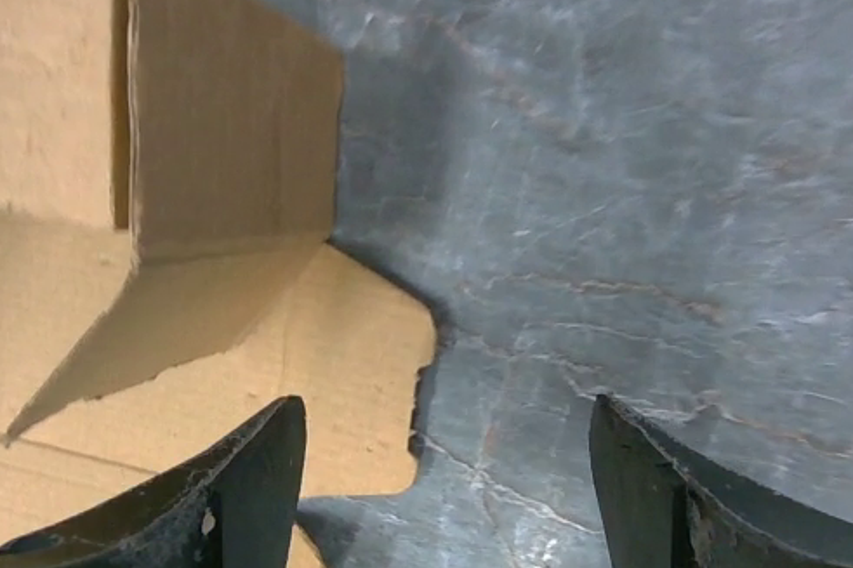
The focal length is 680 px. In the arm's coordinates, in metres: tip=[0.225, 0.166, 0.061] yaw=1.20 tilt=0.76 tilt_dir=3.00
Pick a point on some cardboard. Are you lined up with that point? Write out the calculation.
Cardboard: pixel (120, 127)
Going straight down, the gripper lands at: (483, 369)
Error right in the image ~ -0.046 m
Error up in the image ~ 0.057 m
Image right, in the arm's axes = (cos(yaw), sin(yaw)) = (cos(1.20), sin(1.20)) = (0.362, 0.932)
Image up, in the arm's axes = (-sin(yaw), cos(yaw)) = (-0.932, 0.362)
Move = error right * image right + error up * image up = -0.046 * (0.362, 0.932) + 0.057 * (-0.932, 0.362) = (-0.070, -0.022) m
Goal = tip + move = (0.225, 0.166) + (-0.070, -0.022) = (0.155, 0.144) m
Length of the move = sqrt((-0.070)**2 + (-0.022)**2) = 0.073 m
Lined up (within 0.02 m)? 0.073 >= 0.02, so no
